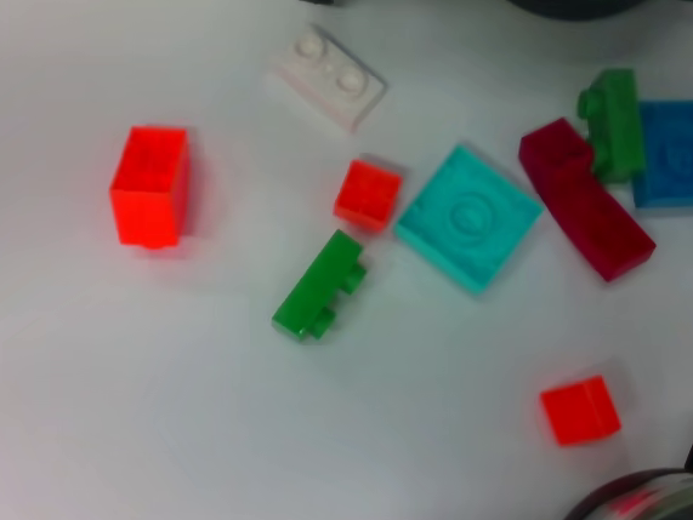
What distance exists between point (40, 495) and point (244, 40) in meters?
0.140

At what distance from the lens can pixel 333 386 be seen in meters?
0.205

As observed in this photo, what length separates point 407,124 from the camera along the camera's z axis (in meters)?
0.224

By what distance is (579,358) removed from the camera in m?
0.212

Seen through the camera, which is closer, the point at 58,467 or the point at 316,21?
the point at 58,467

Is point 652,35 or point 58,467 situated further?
point 652,35

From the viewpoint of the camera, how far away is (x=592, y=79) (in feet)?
0.757

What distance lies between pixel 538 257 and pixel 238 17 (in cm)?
11.7

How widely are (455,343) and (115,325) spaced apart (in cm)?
9.5

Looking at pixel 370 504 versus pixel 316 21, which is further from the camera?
pixel 316 21

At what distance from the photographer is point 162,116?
0.219 m

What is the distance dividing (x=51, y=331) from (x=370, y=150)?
0.103 metres

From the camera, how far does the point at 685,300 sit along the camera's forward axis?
0.715 ft

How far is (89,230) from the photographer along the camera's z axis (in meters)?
0.210

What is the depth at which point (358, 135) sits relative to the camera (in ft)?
0.728

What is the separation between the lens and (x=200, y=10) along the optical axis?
0.745 feet

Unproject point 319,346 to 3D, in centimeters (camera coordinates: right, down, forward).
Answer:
(-0.8, 2.4, 20.7)

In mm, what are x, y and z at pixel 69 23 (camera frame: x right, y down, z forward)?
(-82, -71, 223)

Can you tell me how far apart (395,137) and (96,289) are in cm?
9.7

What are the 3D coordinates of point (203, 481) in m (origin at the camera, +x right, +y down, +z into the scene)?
(-0.038, 0.059, 0.197)

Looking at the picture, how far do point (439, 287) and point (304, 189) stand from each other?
49 mm
